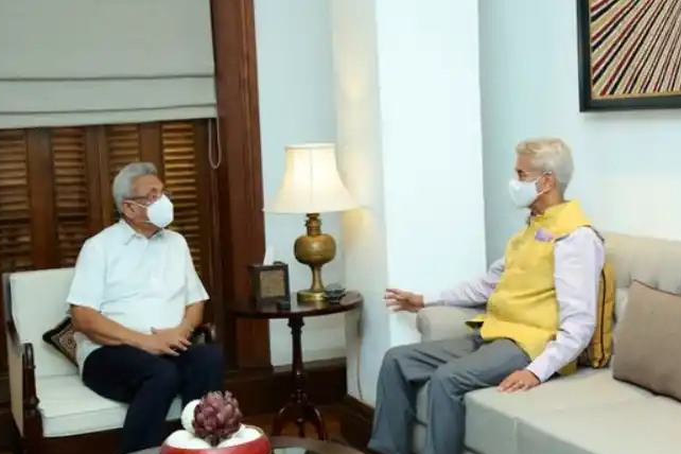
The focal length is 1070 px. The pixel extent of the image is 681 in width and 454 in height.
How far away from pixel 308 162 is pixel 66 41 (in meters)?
1.25

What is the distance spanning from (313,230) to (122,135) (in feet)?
3.64

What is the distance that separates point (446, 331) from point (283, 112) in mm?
1570

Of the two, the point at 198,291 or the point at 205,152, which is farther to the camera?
the point at 205,152

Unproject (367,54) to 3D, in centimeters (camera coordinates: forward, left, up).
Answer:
(428, -11, 69)

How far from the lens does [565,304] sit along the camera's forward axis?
338 cm

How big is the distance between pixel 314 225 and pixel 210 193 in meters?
0.85

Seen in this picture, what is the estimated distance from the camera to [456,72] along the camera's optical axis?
14.2 feet

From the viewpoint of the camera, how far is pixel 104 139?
4.87m

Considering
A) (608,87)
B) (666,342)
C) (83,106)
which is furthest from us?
(83,106)

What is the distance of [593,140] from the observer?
4007 millimetres

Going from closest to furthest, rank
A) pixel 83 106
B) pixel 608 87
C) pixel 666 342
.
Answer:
pixel 666 342 → pixel 608 87 → pixel 83 106

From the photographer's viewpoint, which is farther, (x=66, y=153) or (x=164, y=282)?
(x=66, y=153)

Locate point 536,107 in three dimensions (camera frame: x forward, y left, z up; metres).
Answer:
(4.35, -0.80, 0.49)

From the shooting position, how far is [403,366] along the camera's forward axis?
12.1 feet

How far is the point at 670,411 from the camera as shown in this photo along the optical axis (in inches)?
119

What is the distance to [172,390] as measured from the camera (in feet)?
12.4

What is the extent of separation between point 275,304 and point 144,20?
4.73 ft

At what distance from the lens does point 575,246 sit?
3407 millimetres

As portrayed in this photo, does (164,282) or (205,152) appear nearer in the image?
(164,282)

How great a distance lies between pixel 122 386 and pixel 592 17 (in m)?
2.17

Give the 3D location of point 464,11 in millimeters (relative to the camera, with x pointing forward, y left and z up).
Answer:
(4304, -500, 873)

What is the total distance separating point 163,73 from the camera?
4.80 m
